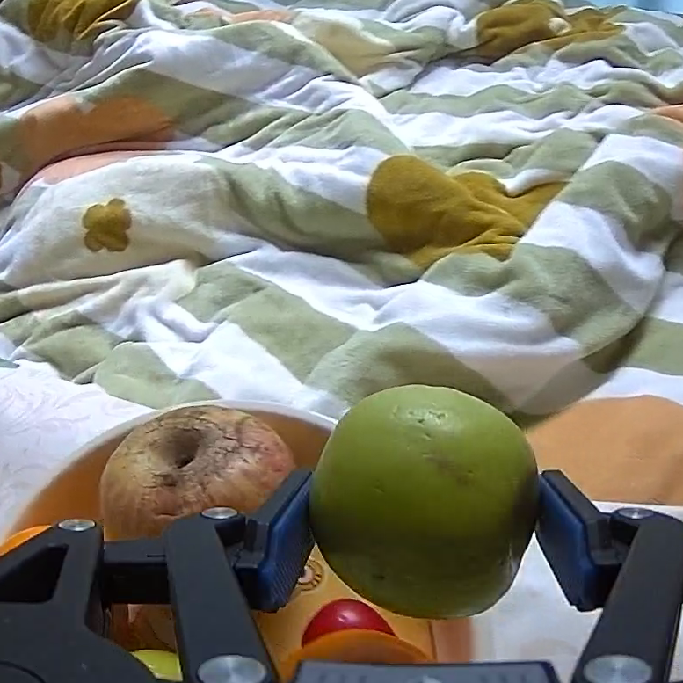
Let's figure out how wide the green fruit located at (425, 487) is. Answer: The green fruit located at (425, 487) measures 1.7 inches across.
